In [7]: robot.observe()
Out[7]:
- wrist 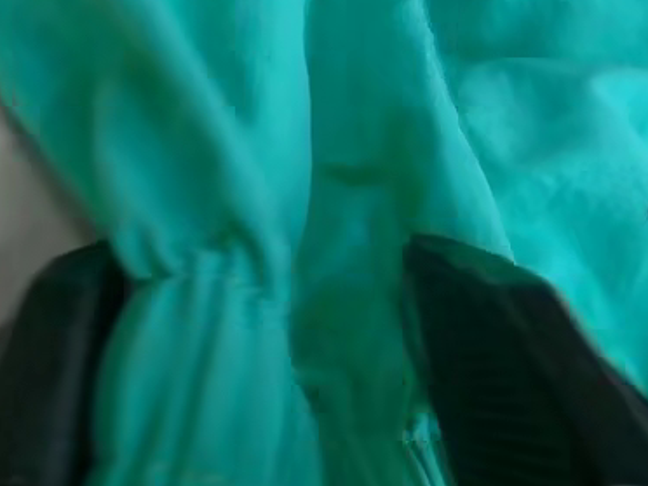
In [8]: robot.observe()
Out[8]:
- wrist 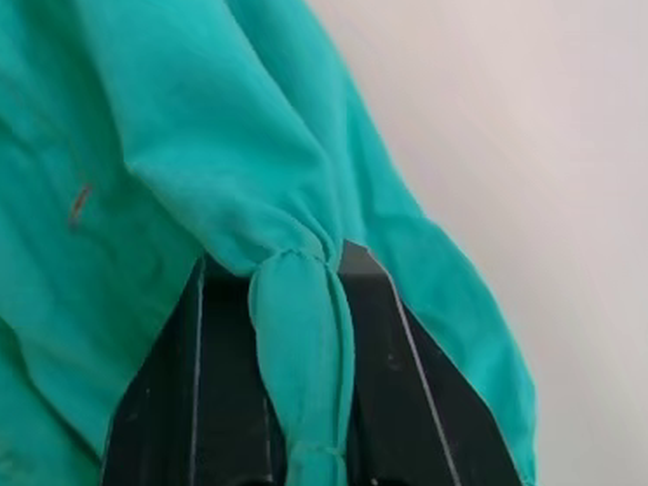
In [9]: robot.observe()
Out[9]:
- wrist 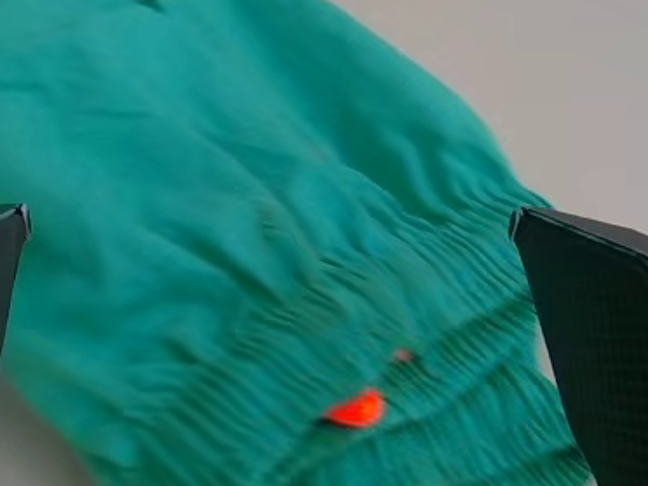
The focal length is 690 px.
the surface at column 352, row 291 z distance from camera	16.1 cm
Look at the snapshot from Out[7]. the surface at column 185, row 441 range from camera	6.6 cm
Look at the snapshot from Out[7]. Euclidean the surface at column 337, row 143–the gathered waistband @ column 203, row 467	6.0 cm
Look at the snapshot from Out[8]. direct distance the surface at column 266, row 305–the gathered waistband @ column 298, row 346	0.5 cm
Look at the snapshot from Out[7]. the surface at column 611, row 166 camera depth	11.9 cm
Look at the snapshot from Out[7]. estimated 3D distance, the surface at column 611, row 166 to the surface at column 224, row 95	7.1 cm
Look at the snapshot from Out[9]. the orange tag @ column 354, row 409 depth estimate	15.3 cm
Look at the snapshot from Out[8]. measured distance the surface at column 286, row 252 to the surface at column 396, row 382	1.7 cm
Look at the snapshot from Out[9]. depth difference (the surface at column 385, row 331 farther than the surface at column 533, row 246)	5.9 cm
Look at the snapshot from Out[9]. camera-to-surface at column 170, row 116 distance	19.1 cm
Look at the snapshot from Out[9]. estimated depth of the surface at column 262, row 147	19.2 cm
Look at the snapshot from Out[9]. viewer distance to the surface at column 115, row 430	12.9 cm
